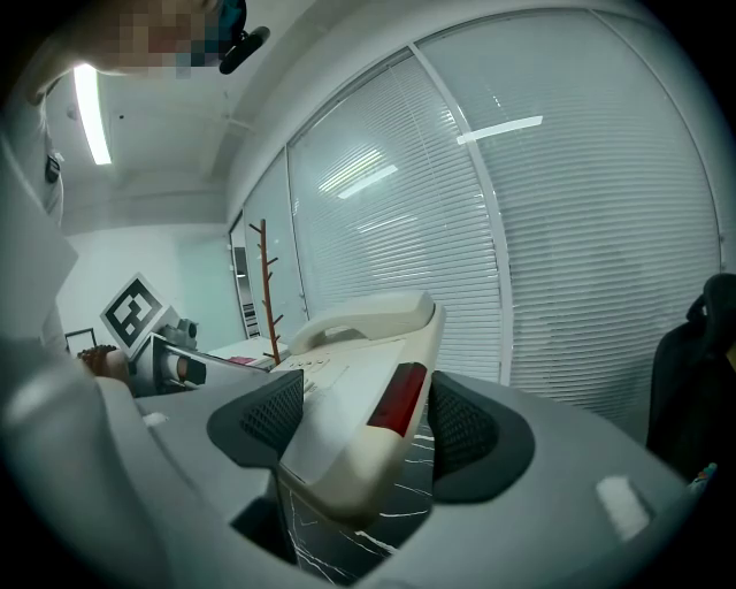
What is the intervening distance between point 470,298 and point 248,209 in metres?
2.456

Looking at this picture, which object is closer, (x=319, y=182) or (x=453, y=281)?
(x=453, y=281)

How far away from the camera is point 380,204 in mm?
761

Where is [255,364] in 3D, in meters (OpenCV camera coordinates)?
(-0.916, 0.584, 1.228)

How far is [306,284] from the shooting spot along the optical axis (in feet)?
3.934

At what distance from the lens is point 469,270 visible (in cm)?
58.3

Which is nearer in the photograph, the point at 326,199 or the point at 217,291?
the point at 326,199

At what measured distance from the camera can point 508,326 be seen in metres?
0.475

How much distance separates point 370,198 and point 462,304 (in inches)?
25.03

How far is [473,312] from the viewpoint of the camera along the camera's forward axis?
0.592 meters

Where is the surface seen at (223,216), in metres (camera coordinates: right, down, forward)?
(-2.654, -1.407, 2.519)

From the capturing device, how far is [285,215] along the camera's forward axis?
1251 mm

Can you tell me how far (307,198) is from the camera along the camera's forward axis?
1069 millimetres

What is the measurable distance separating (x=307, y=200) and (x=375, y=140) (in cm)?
59.2

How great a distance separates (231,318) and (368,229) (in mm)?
3107

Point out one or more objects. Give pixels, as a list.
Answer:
- telephone [346, 381]

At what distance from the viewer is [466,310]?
1.995 ft

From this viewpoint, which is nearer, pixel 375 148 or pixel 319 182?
pixel 375 148
